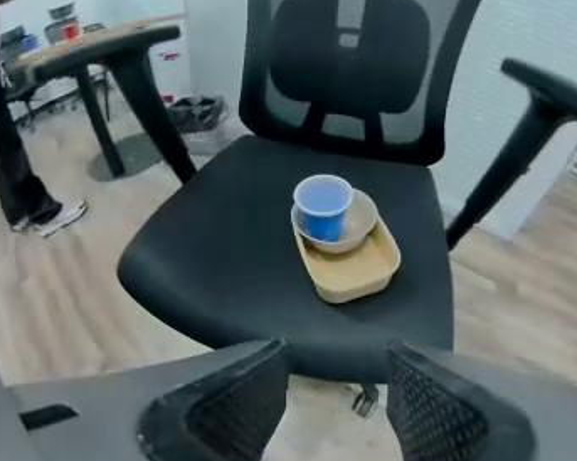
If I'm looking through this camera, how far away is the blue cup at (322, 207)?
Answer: 12.3 inches
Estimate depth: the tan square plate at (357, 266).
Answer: 12.2 inches
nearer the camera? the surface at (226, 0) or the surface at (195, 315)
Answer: the surface at (195, 315)
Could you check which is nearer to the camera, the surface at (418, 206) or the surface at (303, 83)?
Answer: the surface at (418, 206)
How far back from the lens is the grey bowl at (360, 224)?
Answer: 12.7 inches
